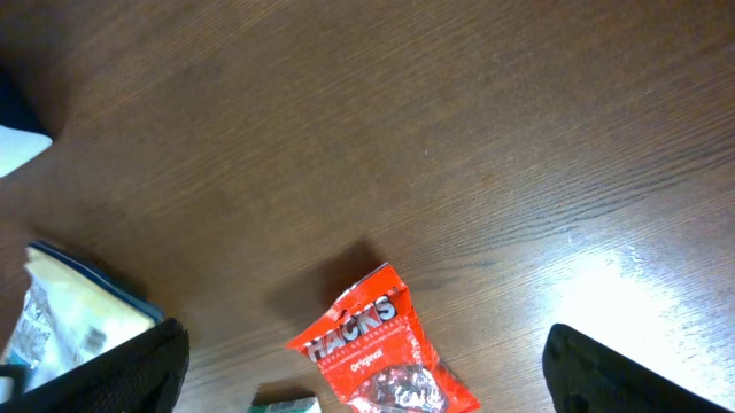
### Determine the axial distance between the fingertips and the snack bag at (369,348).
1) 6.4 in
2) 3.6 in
1) 6.4 in

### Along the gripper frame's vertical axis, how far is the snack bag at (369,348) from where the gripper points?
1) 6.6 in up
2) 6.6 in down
2) 6.6 in down

